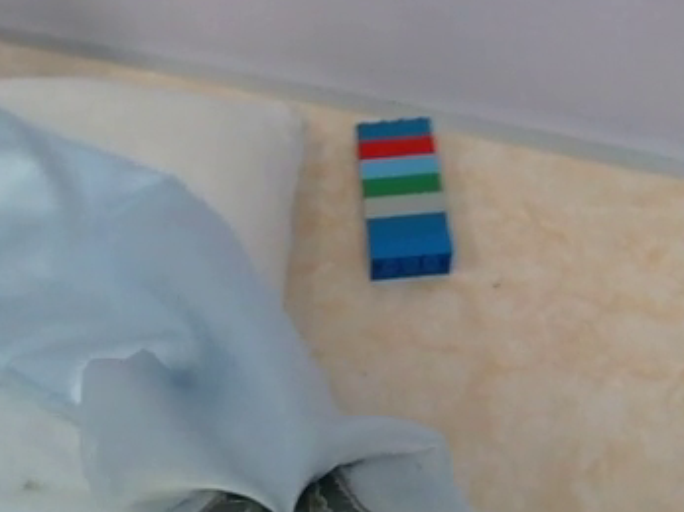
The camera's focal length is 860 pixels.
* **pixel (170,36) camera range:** 81.8 cm.
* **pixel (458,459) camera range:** 59.6 cm.
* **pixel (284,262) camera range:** 58.9 cm.
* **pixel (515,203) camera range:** 71.5 cm.
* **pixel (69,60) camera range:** 83.3 cm.
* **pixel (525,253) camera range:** 68.9 cm.
